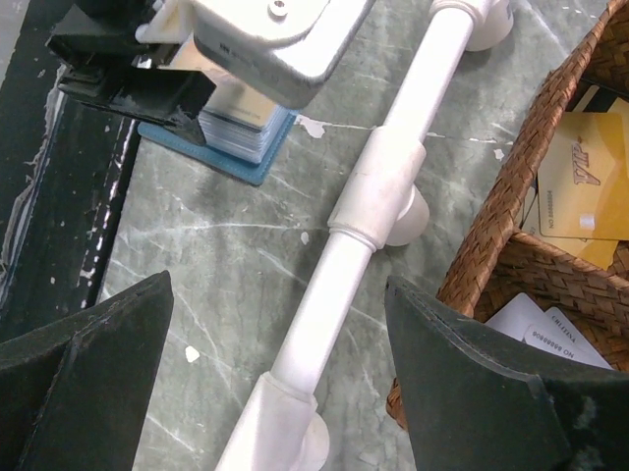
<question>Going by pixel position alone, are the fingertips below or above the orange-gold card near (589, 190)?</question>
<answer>Below</answer>
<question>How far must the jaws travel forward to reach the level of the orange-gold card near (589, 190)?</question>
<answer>4.4 in</answer>
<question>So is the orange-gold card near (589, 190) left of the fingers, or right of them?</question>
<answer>Right</answer>
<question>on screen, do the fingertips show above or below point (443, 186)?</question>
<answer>Below</answer>
